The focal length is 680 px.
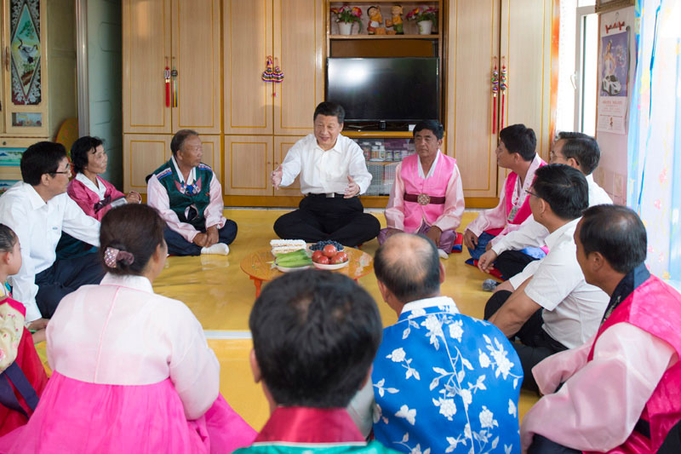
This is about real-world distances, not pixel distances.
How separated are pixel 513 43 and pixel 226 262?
11.7ft

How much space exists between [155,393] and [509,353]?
0.88 metres

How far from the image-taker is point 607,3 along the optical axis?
468 cm

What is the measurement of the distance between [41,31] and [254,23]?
6.34 ft

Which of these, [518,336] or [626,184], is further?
[626,184]

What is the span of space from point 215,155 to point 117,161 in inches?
48.7

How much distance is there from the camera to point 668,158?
12.9 feet

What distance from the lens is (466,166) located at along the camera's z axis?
657 cm

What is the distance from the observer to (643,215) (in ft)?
13.0

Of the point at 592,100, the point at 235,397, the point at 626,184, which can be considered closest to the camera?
the point at 235,397

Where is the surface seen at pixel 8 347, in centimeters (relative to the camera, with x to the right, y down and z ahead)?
(-95, 35, 195)

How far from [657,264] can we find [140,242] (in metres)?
3.22

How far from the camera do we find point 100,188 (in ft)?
14.6

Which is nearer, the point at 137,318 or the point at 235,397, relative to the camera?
the point at 137,318

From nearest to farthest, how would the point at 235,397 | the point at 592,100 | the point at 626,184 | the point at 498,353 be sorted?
the point at 498,353
the point at 235,397
the point at 626,184
the point at 592,100

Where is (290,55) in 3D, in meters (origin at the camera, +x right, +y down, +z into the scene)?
(-0.48, -1.65, 6.59)

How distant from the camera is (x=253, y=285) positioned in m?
4.07

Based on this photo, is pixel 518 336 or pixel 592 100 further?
pixel 592 100

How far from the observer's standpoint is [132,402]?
166 centimetres

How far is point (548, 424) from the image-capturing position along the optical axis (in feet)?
5.97

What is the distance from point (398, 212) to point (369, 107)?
1883 mm

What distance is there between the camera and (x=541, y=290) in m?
2.57

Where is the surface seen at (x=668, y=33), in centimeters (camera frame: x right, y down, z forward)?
(182, -107, 379)
